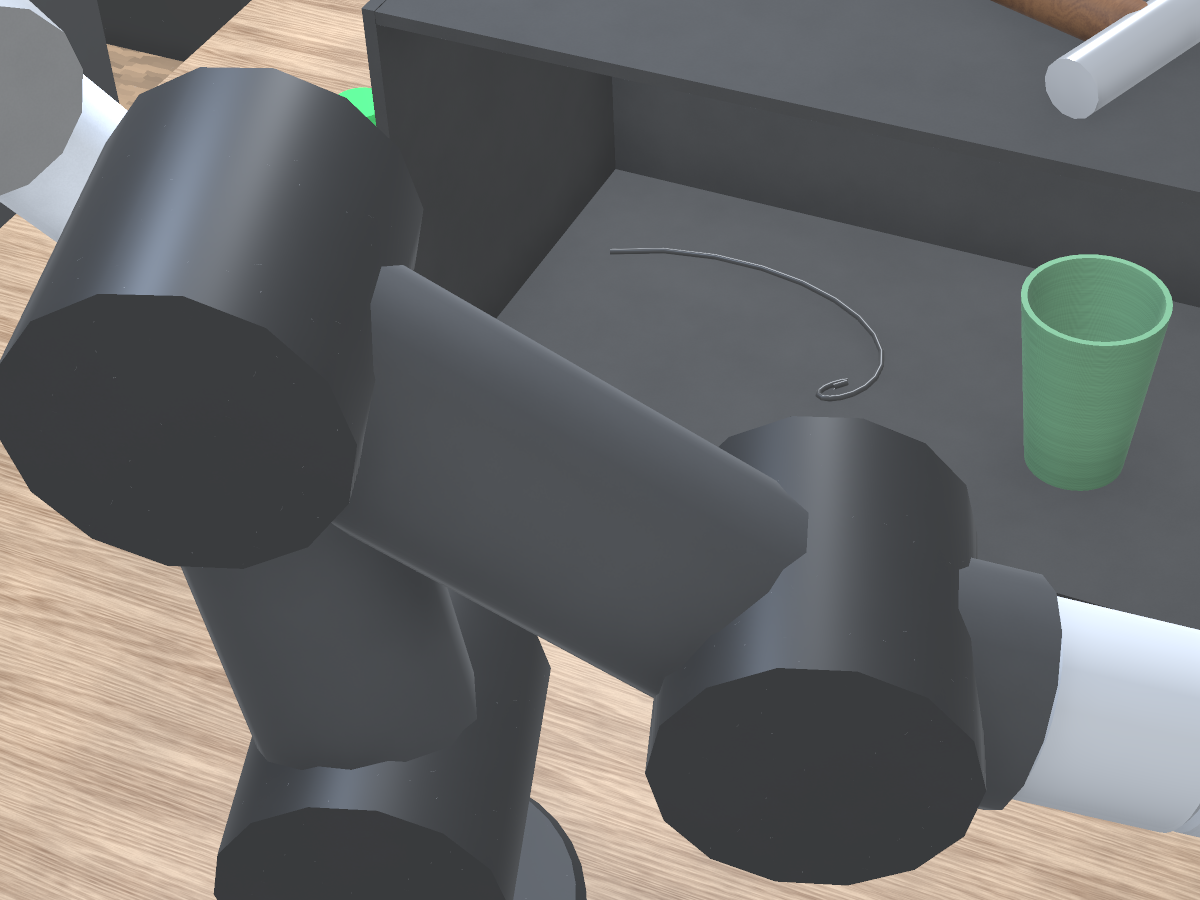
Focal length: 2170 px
The cup at pixel (1084, 376) and the point at (1013, 227): which of them is farther from the lens? Reply in plain English.
Answer:
The more distant is the point at (1013, 227).
So how far away from us is the point at (751, 244) in this picture? Roughly is fine. Reply in plain English.
Answer:
I'd say 49 in.
For this image, is the camera closer to the point at (210, 135) or not, when compared with the point at (353, 80)? Return a boolean.
Answer:
true
Please tell me the depth of the point at (27, 233) as seen from the camera. Roughly is fine. Reply in plain English.
Answer:
I'd estimate 51 in.
Looking at this photo, would you say the point at (1172, 774) is nearer to the camera than the point at (458, 158)? Return a boolean.
Answer:
true
Give me the direct distance from the point at (1172, 774) to the cup at pixel (1084, 376). Roughly is fine. Reply in plain English.
Answer:
roughly 13 in
